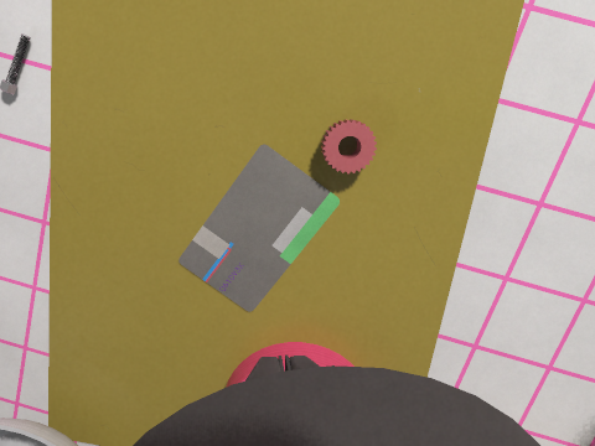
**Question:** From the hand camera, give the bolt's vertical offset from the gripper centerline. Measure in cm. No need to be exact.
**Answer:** up by 8

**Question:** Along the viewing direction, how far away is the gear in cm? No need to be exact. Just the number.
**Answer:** 23

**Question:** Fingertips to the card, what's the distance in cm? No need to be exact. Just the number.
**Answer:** 15

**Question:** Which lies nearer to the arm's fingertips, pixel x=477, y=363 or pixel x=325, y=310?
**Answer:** pixel x=325, y=310

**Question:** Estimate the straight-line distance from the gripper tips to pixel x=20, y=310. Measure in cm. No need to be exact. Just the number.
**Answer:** 24

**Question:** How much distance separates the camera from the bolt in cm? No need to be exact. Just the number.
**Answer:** 25

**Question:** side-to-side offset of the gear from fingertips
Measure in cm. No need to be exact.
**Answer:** right by 5

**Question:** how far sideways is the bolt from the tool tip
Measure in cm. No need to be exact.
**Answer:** left by 13

